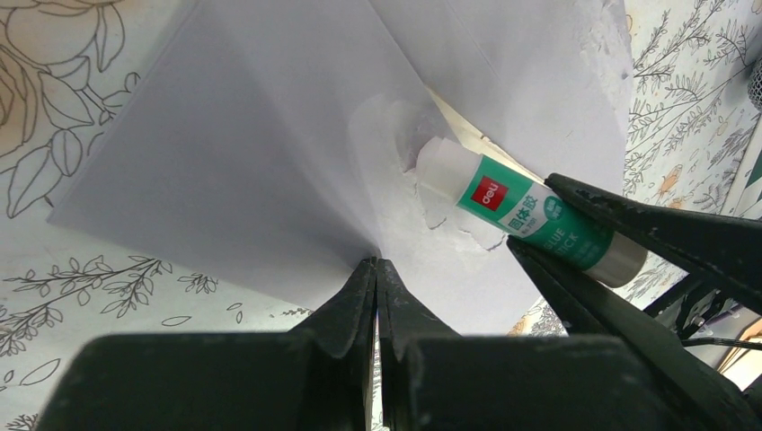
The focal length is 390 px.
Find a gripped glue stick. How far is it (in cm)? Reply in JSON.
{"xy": [491, 190], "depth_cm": 11.6}
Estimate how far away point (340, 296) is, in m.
0.103
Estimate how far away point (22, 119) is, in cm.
8.2
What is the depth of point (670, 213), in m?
0.086
